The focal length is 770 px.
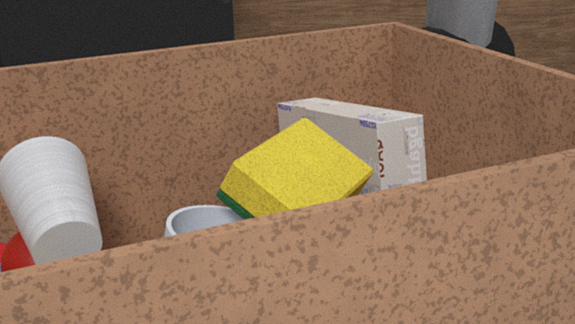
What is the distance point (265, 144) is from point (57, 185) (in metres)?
0.152

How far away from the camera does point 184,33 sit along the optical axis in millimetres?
2341

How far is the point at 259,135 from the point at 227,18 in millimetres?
1673

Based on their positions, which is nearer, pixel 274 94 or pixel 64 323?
pixel 64 323

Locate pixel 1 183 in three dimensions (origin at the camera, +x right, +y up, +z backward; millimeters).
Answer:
(-207, -16, -566)

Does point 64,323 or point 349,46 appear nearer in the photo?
point 64,323

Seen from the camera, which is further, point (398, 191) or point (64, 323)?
point (398, 191)

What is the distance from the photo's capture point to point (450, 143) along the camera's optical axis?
2.480 feet

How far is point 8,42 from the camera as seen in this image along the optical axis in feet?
6.818

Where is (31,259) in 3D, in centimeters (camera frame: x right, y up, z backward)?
(-18.8, -7.1, -57.0)

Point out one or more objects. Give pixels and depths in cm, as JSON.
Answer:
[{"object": "cup", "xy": [50, 198], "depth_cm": 53.0}, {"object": "sponge", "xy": [292, 173], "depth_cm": 49.2}]

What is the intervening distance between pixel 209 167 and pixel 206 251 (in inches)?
16.80

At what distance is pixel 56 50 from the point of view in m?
2.152

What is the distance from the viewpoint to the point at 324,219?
37.8 centimetres

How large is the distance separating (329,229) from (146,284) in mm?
92

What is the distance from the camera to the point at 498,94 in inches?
26.60

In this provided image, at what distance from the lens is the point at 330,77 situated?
80.4cm

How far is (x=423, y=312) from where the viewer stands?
42.5 cm
